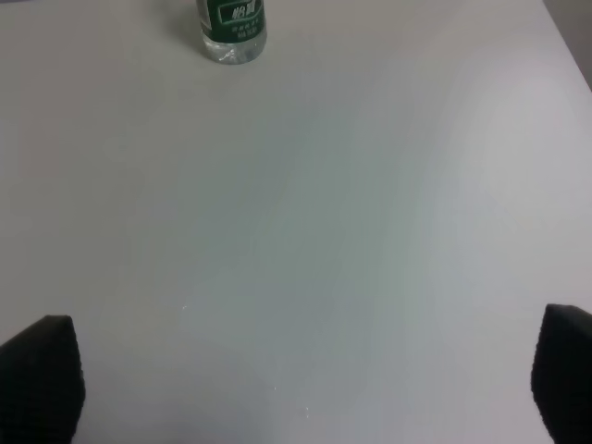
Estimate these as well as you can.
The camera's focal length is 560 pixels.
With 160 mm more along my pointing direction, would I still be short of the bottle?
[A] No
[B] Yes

B

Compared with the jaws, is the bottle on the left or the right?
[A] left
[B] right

A

